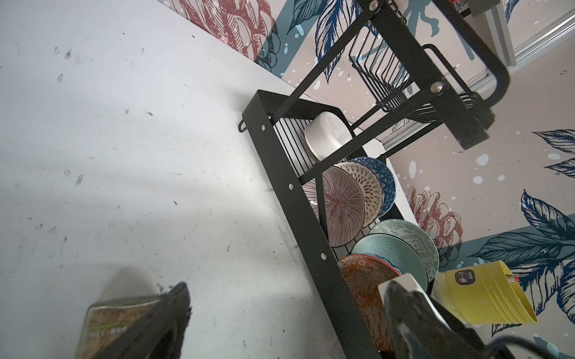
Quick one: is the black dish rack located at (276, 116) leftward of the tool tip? yep
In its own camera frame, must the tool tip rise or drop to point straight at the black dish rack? up
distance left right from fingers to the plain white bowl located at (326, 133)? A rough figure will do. 82 millimeters to the right
